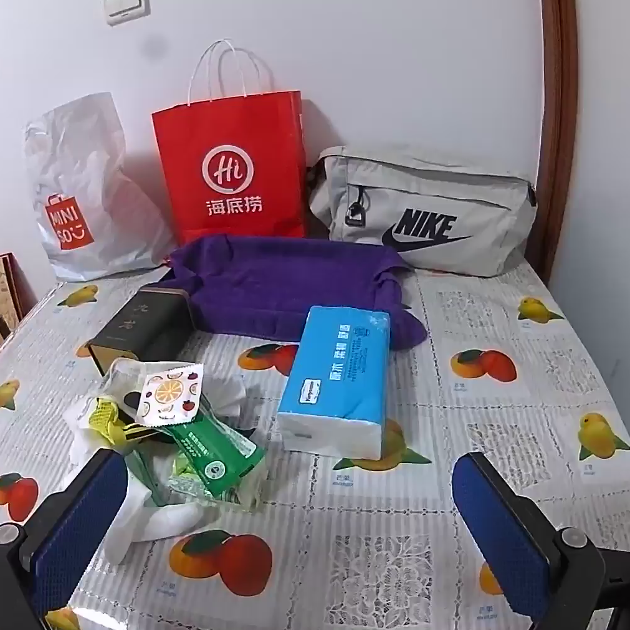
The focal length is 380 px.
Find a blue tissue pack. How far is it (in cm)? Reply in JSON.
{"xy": [332, 409], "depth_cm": 30.8}
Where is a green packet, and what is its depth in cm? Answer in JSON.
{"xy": [221, 454], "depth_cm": 29.9}
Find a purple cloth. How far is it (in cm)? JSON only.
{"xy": [249, 286], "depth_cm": 56.7}
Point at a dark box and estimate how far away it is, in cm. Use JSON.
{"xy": [152, 325], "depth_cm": 41.1}
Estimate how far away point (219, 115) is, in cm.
51.1
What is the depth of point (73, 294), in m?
0.612
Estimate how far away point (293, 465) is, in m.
0.331
